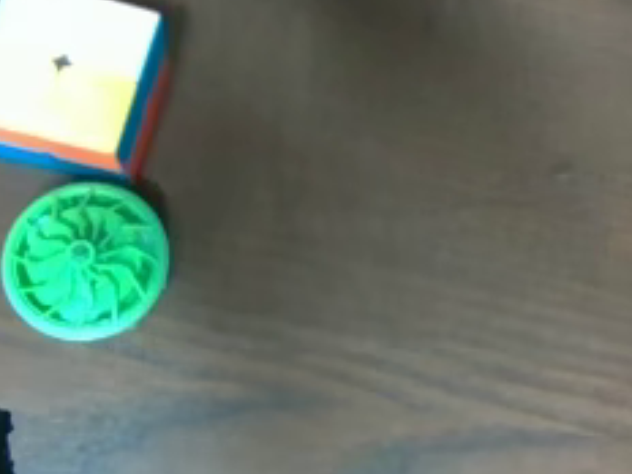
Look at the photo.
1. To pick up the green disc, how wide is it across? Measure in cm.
It measures about 5.2 centimetres.
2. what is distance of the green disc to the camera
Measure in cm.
Approximately 28.6 centimetres.
